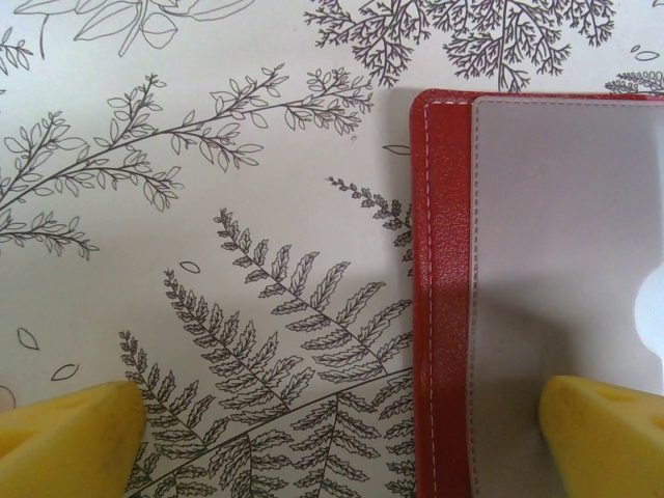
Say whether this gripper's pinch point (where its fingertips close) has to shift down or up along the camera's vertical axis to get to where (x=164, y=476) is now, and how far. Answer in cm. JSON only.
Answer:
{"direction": "down", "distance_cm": 1.9}

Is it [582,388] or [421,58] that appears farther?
[421,58]

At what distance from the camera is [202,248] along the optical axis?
0.100 m

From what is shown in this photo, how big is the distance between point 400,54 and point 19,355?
12.1cm

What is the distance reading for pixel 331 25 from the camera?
0.345 feet

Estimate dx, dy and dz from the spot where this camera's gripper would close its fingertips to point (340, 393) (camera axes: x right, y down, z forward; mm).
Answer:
(-1, 0, 3)

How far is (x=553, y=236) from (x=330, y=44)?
0.074 m

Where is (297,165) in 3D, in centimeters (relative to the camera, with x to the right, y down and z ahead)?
(-1.0, -2.1, 10.2)

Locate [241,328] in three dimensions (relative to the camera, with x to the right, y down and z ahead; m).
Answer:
(-0.023, 0.019, 0.098)

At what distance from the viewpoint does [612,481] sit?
0.072 metres

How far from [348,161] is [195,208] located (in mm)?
40

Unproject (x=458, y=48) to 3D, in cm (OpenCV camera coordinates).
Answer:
(3.2, -5.3, 10.5)

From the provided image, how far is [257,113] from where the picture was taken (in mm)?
103

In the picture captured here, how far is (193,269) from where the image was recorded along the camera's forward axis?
99 millimetres

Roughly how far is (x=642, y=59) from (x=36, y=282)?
0.165 metres

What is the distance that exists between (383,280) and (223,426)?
0.170 ft

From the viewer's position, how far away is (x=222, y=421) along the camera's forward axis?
0.096 m

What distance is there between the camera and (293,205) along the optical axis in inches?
3.97

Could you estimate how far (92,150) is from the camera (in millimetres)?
102

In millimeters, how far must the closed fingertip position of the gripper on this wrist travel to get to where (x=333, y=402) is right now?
4

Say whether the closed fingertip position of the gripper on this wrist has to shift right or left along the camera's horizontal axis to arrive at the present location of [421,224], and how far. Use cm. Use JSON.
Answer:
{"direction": "right", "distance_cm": 1.8}

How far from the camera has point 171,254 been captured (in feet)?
0.326

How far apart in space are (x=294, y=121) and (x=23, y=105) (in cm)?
7.0
